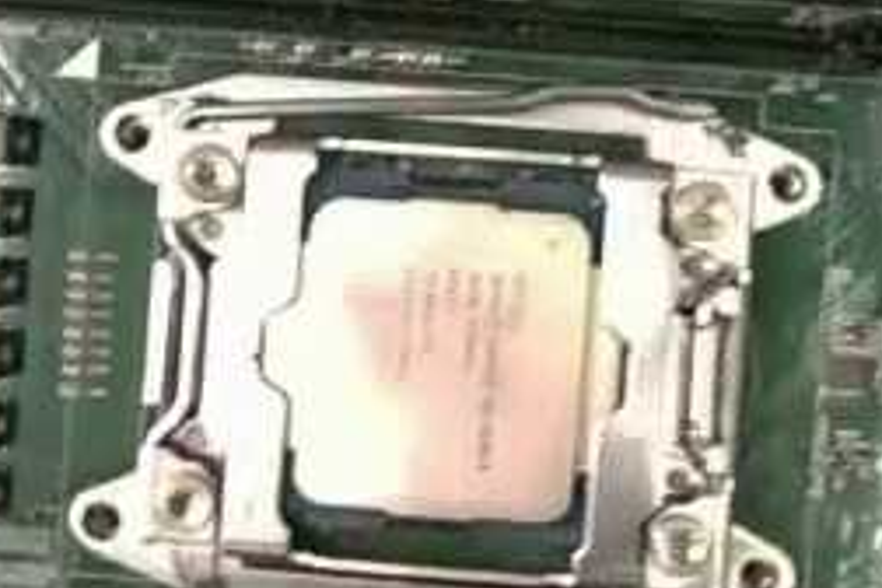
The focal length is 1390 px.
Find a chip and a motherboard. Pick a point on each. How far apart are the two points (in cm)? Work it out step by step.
Chip: at (435, 341), depth ≈ 19.3 cm
Motherboard: at (106, 229), depth ≈ 20.3 cm
Difference in the image plane ≈ 5.0 cm
Depth difference = 20.3 − 19.3 = 1.0 cm
Straight-line distance = √(difference in the image plane² + depth difference²) = √(5.0² + 1.0²) = 5.1 cm
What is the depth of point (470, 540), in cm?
19.6
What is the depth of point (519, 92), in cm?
20.0
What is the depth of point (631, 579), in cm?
19.2
